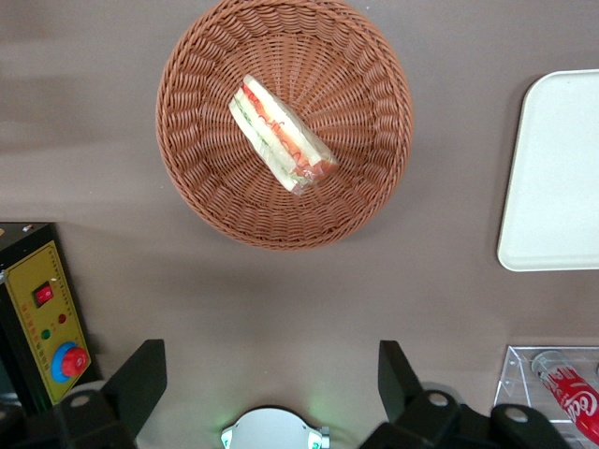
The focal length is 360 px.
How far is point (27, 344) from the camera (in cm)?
47.5
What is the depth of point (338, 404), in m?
0.651
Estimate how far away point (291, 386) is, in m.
0.638
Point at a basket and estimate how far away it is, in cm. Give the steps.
Location: (319, 55)
Edge pixels: (156, 124), (411, 124)
Apparent size = 411 − 156 = 255 px
Real size ≈ 28.8 cm
Depth = focal length × real size / apparent size = 360 × 28.8 / 255 = 40.7 cm
